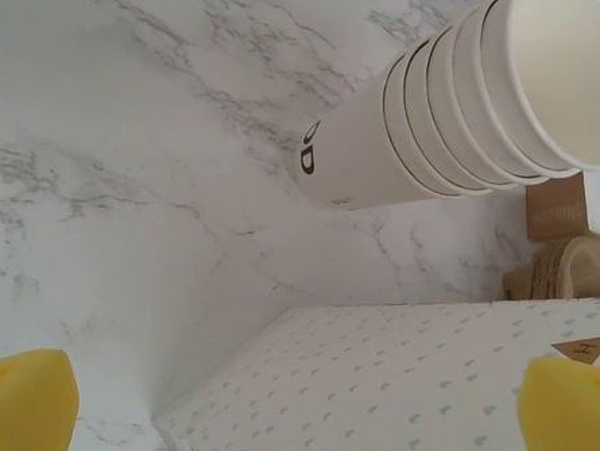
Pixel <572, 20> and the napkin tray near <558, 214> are 26.4 cm apart.
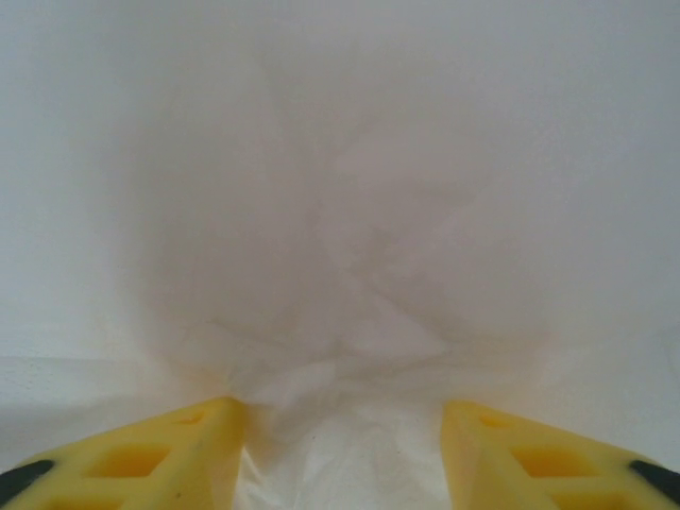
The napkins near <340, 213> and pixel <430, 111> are 2.7 cm apart.
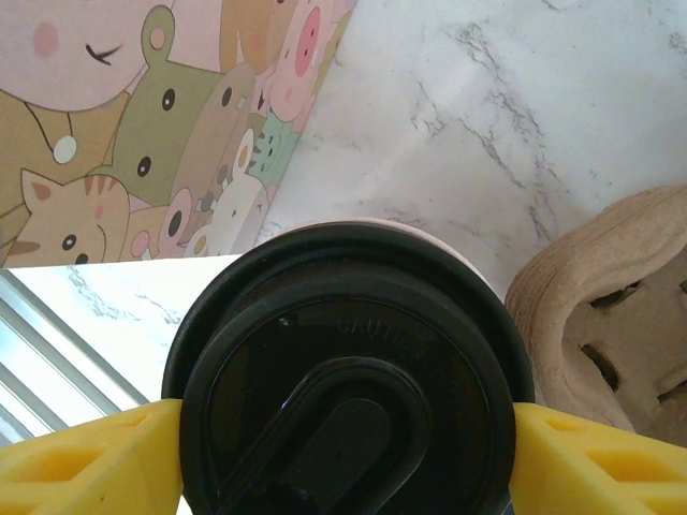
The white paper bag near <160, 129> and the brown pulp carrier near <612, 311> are 17.5 cm apart.
